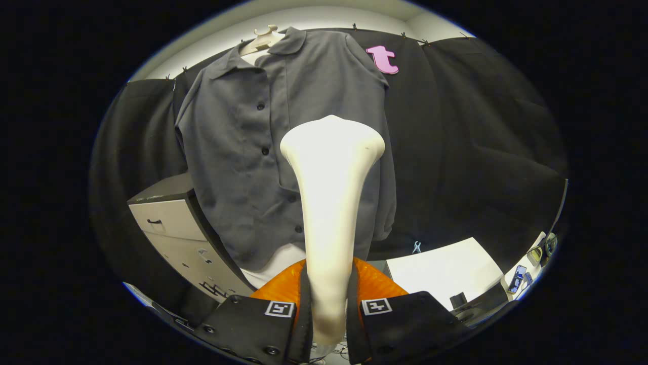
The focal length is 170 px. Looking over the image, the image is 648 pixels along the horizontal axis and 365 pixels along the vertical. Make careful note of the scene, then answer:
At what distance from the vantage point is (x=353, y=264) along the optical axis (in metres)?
0.12

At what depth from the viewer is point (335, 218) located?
11.9 cm

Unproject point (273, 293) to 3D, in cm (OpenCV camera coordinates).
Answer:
(-3.3, 7.3, 7.8)

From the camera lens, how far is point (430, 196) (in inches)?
38.70

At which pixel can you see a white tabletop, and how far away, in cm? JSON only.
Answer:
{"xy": [445, 274], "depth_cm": 47.9}

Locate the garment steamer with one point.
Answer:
[329,203]

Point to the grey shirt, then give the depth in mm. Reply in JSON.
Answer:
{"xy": [243, 152], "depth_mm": 283}

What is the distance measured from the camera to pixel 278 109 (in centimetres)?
25.7

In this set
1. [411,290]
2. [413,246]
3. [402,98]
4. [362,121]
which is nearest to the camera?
[362,121]

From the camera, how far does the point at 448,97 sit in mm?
646

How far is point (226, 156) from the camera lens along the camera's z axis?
11.19 inches

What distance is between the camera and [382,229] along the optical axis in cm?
40.1

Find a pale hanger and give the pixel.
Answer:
[263, 39]

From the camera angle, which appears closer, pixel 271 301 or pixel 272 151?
pixel 271 301

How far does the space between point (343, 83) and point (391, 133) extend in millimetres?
764

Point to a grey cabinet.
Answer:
[172, 223]

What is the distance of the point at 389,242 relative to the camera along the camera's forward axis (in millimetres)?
1239

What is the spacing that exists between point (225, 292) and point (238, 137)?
2.754 feet

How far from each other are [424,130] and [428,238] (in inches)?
37.25

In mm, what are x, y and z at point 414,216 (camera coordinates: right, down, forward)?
(638, 232, 1091)

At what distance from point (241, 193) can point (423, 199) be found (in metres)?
1.09
